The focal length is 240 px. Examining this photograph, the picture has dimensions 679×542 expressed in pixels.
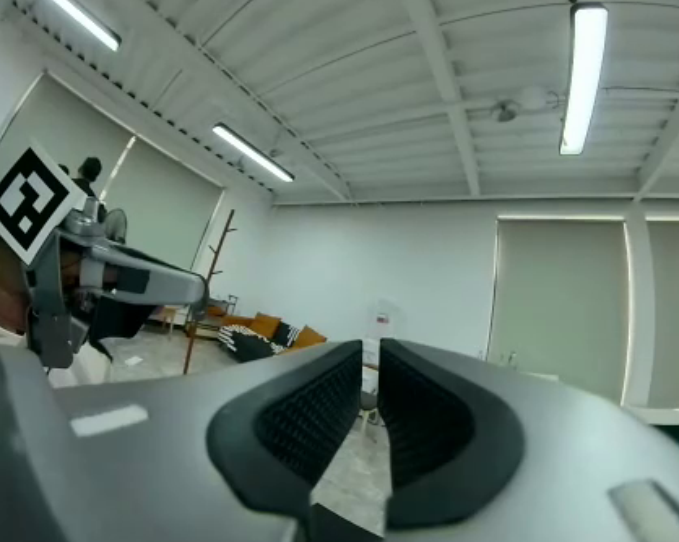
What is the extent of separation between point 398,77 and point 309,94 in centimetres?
83.6

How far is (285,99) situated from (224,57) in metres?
0.670

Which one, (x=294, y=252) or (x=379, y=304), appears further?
(x=294, y=252)

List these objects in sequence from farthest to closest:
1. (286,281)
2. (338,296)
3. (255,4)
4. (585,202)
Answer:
(286,281) > (338,296) > (585,202) > (255,4)

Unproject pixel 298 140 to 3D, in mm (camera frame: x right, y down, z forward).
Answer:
(-509, -1474, 2572)

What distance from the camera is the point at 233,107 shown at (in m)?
2.027

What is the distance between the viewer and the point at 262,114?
7.131 feet

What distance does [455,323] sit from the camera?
247.4cm

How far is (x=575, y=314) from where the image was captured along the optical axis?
1842 mm

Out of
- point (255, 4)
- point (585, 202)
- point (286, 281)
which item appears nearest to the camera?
point (255, 4)

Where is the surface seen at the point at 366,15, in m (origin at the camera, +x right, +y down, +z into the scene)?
(0.117, -1.531, 1.000)

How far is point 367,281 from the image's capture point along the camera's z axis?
10.404 feet

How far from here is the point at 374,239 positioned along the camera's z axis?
3275 mm

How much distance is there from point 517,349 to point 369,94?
2781 mm

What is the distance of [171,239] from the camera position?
3.532m

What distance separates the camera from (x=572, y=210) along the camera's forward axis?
77.60 inches

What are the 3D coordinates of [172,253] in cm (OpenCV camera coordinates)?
(-261.7, -17.4, 359.4)

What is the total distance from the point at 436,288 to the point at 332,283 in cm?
142.3

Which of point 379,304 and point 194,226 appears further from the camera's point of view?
point 194,226

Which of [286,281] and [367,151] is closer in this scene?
[367,151]

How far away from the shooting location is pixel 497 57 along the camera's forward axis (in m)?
0.998

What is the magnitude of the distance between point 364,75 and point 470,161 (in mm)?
1230

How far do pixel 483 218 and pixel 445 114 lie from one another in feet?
4.595
